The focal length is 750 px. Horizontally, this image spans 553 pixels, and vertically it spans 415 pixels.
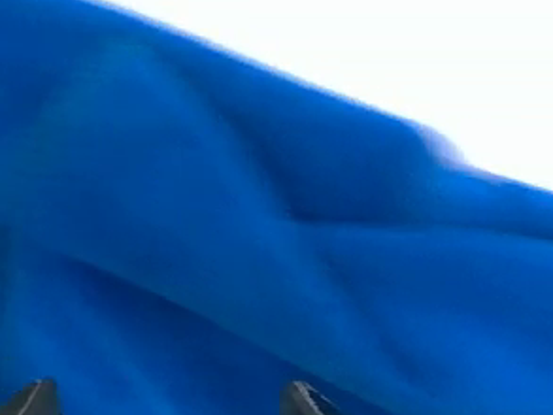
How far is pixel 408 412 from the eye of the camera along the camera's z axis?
7.59 inches

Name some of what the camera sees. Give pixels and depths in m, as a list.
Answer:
- towel (310, 319): 0.193 m

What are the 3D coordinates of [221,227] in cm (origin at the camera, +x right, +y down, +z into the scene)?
(-1.4, 0.5, 19.4)

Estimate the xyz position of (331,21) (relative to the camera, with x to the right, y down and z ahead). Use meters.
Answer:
(0.013, -0.047, 0.203)

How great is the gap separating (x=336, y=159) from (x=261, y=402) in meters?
0.069

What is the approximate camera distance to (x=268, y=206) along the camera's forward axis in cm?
19.6

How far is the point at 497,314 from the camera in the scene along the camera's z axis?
187 millimetres

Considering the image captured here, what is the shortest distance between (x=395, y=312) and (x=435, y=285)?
0.038 ft

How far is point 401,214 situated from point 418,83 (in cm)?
3.4

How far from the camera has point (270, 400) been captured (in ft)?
0.663

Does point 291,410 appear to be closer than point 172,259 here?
Yes

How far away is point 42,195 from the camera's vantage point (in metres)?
0.203

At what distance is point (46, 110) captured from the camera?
0.203m

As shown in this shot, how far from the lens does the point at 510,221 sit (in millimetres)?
189

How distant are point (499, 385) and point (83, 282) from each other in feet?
0.374

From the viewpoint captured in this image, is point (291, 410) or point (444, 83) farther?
point (444, 83)

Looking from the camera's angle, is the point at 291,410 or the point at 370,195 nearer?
the point at 291,410

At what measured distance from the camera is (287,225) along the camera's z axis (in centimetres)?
19.5
